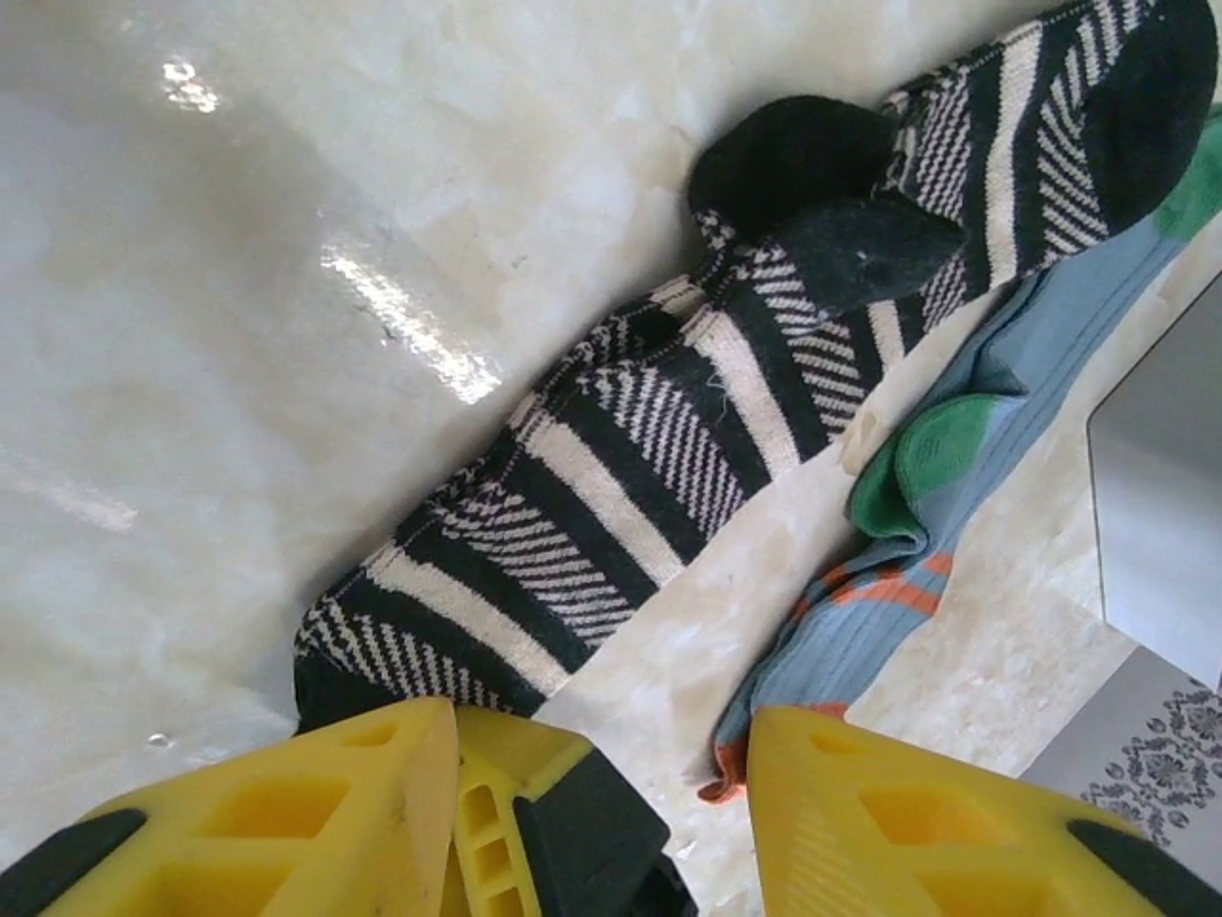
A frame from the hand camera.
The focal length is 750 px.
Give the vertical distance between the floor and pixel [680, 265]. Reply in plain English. Pixel [680, 265] is 0.0 cm above the floor.
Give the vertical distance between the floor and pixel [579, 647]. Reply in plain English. Relative to the floor, the height of pixel [579, 647] is 1.9 cm.
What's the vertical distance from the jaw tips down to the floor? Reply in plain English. To bring its tips level with the floor, the hand must descend 9.2 cm.
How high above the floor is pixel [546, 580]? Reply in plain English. Measured up from the floor, pixel [546, 580] is at 1.6 cm.
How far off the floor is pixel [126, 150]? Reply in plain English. Relative to the floor, the height of pixel [126, 150] is 0.0 cm.
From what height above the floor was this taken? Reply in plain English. The lens's height over the floor is 14.1 cm.
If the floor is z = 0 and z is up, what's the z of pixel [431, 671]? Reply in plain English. Relative to the floor, the height of pixel [431, 671] is 1.6 cm.
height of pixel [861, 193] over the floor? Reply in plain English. Measured up from the floor, pixel [861, 193] is at 1.7 cm.
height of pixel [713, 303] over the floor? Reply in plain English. Measured up from the floor, pixel [713, 303] is at 1.7 cm.
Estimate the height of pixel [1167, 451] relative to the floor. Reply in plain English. Pixel [1167, 451] is 3.6 cm above the floor.
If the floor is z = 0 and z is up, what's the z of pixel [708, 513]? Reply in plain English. Relative to the floor, the height of pixel [708, 513] is 1.9 cm.
